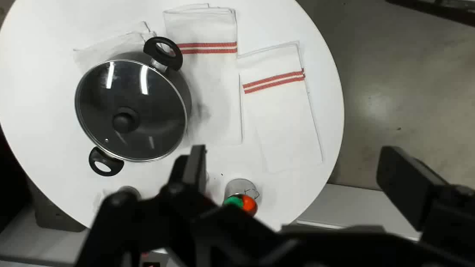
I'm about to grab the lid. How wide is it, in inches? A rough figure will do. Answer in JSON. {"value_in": 9}
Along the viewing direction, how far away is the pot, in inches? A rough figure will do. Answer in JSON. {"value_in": 27}
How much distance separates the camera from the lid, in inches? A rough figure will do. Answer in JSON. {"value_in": 26}
